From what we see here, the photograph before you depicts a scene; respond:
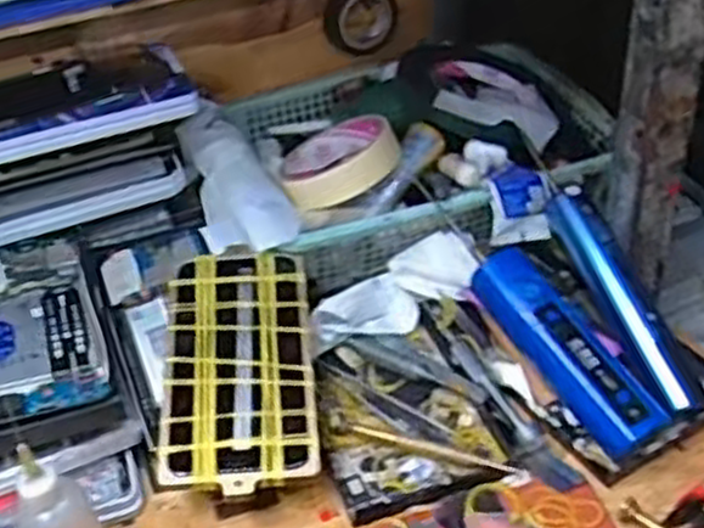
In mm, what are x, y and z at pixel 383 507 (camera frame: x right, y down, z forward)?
(16, 129, 503)

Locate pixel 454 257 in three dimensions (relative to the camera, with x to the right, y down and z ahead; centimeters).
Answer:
(6.5, -0.5, 60.2)

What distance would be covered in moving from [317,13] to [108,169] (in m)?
0.200

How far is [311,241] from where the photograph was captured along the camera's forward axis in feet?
1.926

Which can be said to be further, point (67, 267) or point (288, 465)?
point (67, 267)

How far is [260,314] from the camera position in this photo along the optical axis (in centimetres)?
55.4

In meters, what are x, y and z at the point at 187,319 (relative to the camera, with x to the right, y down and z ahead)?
(-0.098, 0.033, 0.550)

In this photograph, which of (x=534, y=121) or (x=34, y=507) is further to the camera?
(x=534, y=121)

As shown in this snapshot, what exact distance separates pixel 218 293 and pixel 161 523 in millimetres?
136

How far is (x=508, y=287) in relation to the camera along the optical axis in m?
0.550

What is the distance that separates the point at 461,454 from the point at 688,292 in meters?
0.291

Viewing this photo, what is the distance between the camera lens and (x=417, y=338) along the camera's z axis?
60.6 centimetres

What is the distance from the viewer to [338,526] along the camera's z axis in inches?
19.80

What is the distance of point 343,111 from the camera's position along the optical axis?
2.363 feet

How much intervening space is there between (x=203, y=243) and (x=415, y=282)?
0.467 ft

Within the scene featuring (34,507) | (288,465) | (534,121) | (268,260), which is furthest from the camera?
(534,121)

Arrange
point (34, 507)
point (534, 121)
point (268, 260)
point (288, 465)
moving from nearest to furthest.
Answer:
point (34, 507), point (288, 465), point (268, 260), point (534, 121)

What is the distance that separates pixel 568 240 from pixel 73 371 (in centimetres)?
31.3

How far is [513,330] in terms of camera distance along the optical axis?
1.808ft

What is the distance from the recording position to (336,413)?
55.3cm

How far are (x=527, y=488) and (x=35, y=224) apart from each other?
1.161ft

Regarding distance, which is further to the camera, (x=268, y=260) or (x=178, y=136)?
(x=178, y=136)

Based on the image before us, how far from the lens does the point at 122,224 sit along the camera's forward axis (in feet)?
2.083
